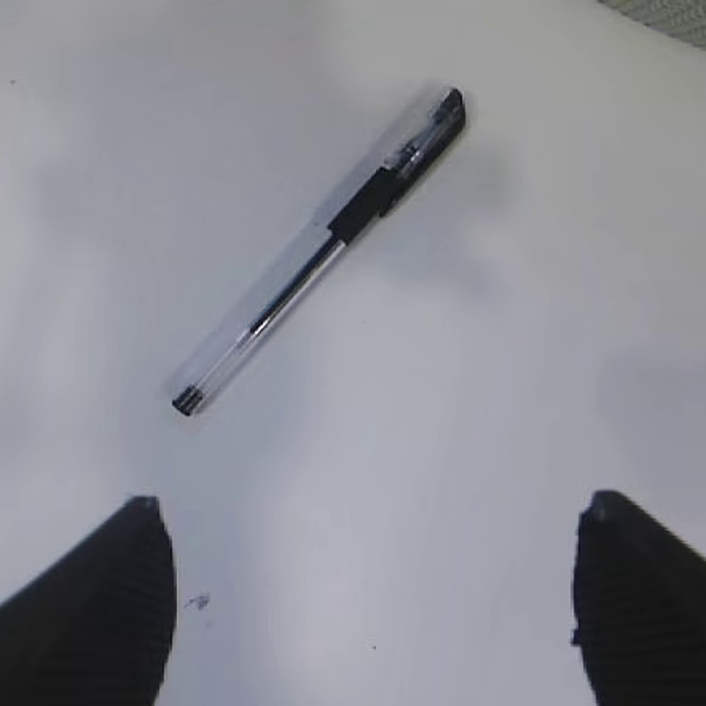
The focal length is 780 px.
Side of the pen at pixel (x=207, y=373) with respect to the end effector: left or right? Relative to my fingers, the pen at pixel (x=207, y=373) is on my left.
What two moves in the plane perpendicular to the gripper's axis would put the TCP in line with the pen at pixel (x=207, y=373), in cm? In the tool frame, pointing the fingers straight at the pen at pixel (x=207, y=373) calls for a shift of 5.5cm to the left and 4.8cm down.
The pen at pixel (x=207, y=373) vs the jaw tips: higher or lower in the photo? The pen at pixel (x=207, y=373) is higher in the photo.
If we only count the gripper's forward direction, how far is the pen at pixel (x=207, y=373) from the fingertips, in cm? The pen at pixel (x=207, y=373) lies ahead of the gripper tips, along the gripper axis, by 15.1cm.
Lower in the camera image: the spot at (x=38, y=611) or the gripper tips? The spot at (x=38, y=611) is lower in the camera image.
